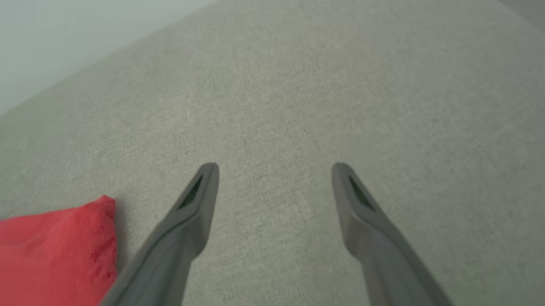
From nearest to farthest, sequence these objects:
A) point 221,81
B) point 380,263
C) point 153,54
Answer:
point 380,263, point 221,81, point 153,54

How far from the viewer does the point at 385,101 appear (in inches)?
9.45

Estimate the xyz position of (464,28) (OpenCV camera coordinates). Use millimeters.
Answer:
(179, -117, 261)

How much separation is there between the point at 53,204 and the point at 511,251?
391 mm

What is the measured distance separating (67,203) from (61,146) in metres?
0.094

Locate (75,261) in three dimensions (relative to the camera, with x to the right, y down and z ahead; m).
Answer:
(-0.153, 0.084, 0.214)

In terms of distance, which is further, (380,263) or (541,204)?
(541,204)

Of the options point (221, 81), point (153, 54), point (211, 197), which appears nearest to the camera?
point (211, 197)

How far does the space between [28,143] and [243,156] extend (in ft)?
1.084

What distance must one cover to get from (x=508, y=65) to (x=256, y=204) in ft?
0.767

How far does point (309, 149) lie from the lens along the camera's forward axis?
236 mm

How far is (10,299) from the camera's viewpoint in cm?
21.8

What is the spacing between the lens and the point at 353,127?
0.774 feet

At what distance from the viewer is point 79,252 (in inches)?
8.54

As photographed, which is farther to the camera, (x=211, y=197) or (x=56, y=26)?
(x=56, y=26)

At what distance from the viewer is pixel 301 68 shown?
0.285m

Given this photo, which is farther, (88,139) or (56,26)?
(56,26)

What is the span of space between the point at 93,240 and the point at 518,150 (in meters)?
0.322

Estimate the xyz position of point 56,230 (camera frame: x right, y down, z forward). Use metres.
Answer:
(-0.182, 0.066, 0.232)

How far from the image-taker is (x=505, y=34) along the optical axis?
0.243 meters

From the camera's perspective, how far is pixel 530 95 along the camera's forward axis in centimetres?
20.7

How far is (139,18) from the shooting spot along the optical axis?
577mm

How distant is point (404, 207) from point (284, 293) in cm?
10.2
